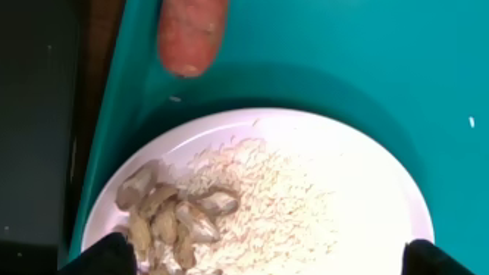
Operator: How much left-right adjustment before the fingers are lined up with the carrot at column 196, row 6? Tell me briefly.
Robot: Estimate: 31 mm to the left.
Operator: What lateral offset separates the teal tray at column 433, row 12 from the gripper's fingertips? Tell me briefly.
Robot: Looks like 82 mm to the right.
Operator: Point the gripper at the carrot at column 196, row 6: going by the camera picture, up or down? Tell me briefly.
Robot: Camera frame says up.
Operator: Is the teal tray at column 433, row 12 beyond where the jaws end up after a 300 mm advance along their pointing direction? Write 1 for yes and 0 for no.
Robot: 0
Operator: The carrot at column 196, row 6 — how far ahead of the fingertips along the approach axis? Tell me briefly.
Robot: Looks like 125 mm.
